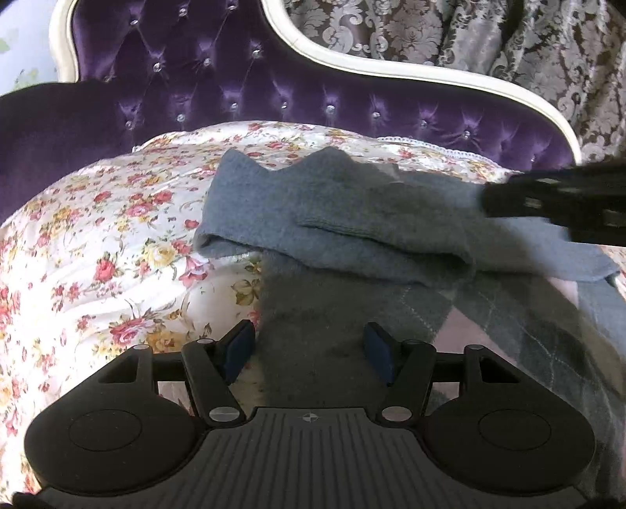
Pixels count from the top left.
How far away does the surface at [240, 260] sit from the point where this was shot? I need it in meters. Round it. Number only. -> 0.18
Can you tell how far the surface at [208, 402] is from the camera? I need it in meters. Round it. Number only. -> 0.06
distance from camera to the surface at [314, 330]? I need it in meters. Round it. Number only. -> 0.14
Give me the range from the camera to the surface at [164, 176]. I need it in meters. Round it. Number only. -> 0.28
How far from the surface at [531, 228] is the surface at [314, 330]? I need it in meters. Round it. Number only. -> 0.28
